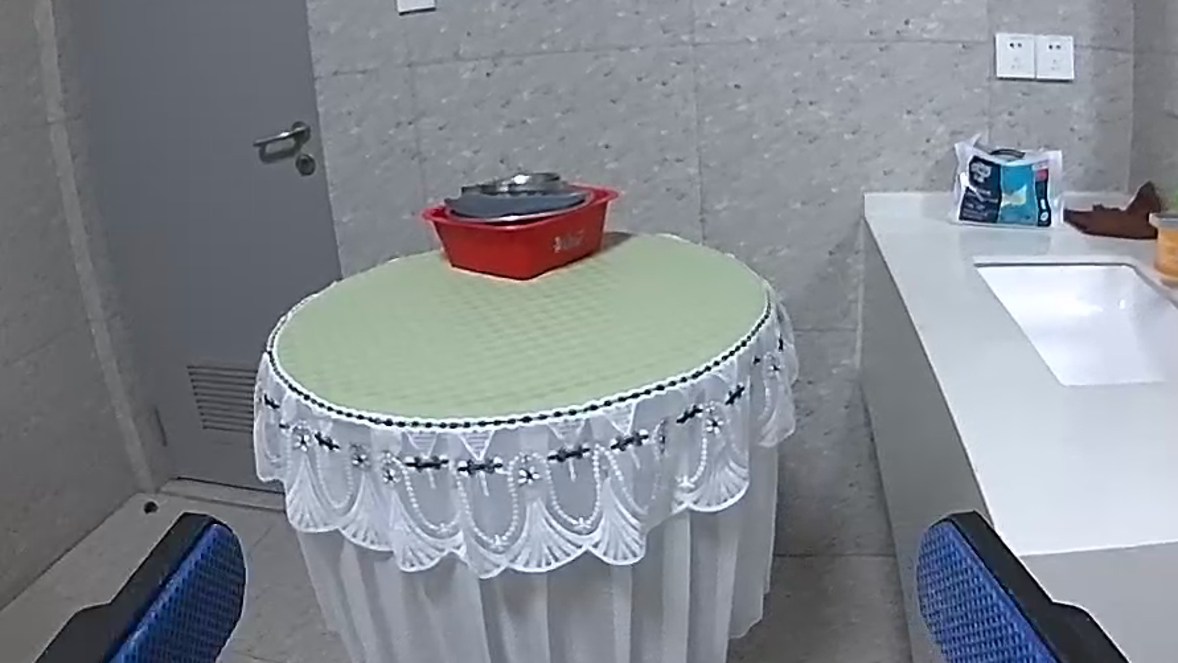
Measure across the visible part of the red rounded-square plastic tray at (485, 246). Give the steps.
Actual size ≈ 24.8 cm
Edge pixels: (442, 247), (604, 225)
Size in the image = √((604 − 442)² + (247 − 225)²) = 163 px
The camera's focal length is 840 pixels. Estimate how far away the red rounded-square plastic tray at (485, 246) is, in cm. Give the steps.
Depth = focal length × actual size ÷ size in the image = 840 × 24.8 ÷ 163 = 127.8 cm
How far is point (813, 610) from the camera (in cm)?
185.6
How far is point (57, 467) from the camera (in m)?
2.329
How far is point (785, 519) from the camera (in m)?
2.161
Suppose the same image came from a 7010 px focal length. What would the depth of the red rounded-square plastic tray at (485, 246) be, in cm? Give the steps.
Depth = focal length × actual size ÷ size in the image = 7010 × 24.8 ÷ 163 = 1066.6 cm
